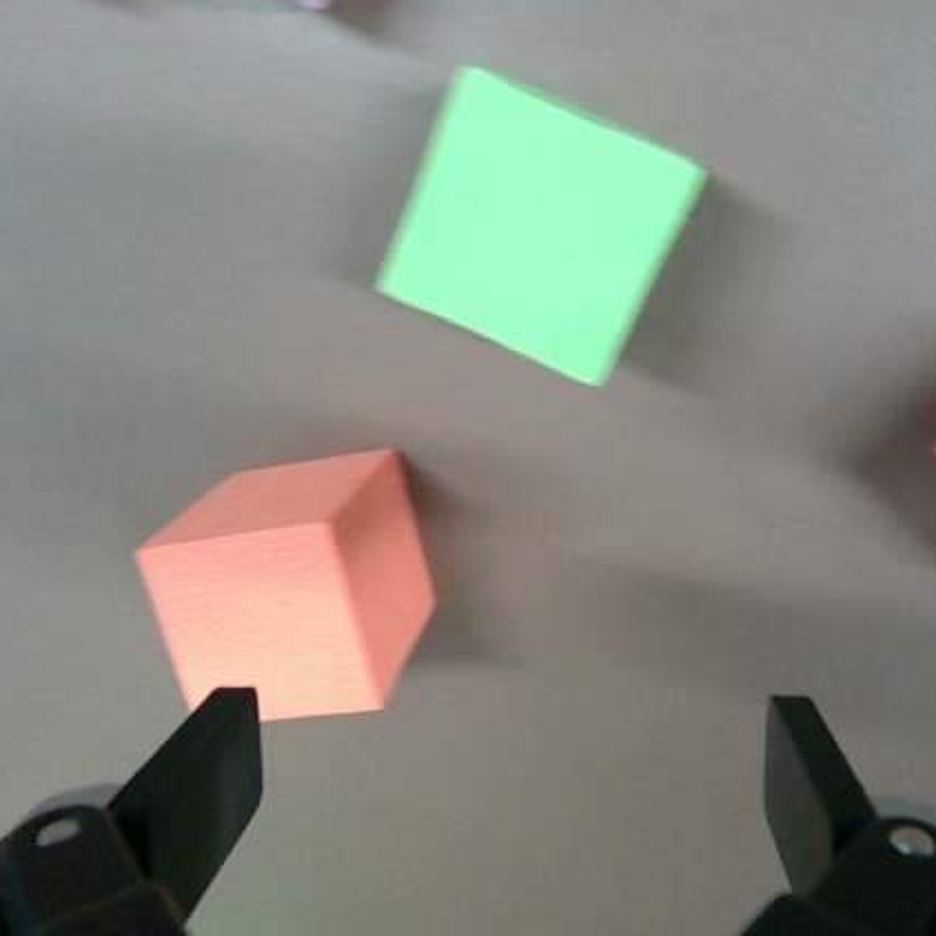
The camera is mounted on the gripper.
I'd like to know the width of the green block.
roughly 6.2 cm
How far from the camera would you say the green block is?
roughly 20.6 cm
